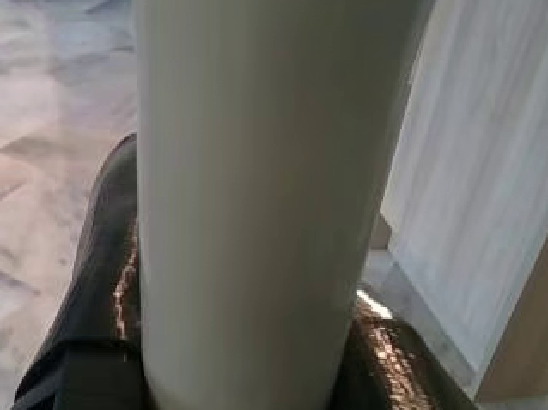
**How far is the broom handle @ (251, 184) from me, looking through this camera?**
2.4 inches

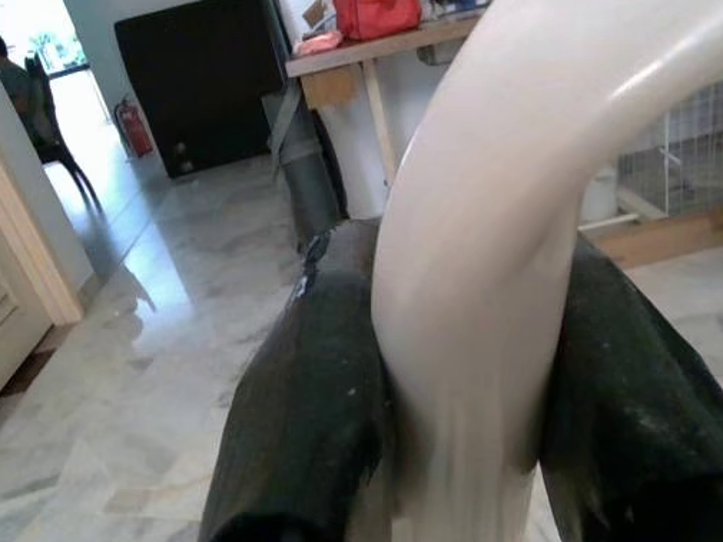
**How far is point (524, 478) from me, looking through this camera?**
3.1 inches

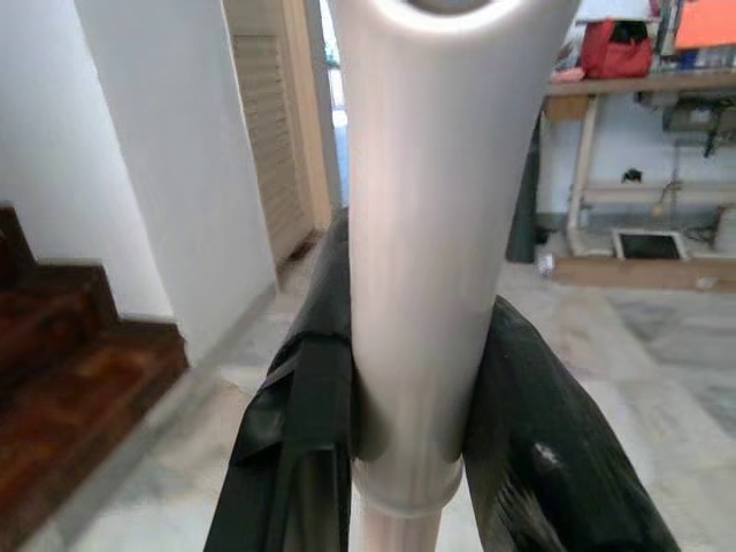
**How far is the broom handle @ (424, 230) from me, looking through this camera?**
2.3 inches

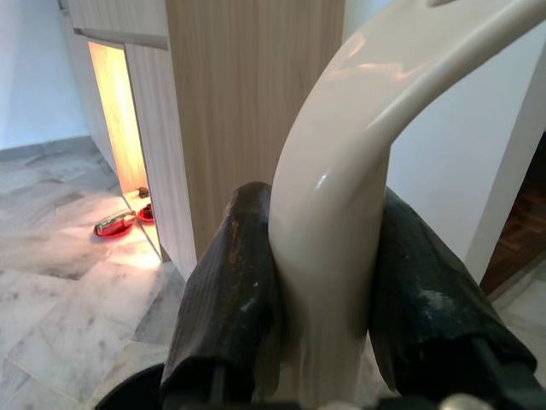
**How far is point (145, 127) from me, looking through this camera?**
38.2 inches

